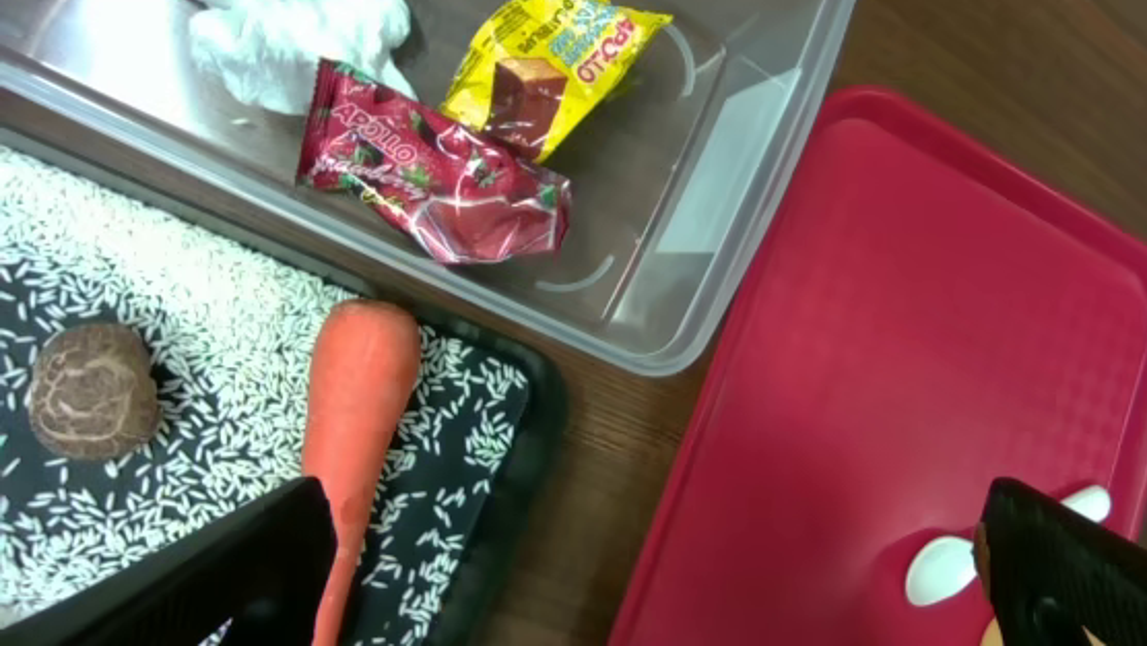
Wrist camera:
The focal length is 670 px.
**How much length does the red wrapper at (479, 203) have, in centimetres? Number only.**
10.5

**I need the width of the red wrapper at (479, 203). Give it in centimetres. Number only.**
4.7

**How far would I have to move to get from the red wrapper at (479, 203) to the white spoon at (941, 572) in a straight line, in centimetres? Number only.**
30.7

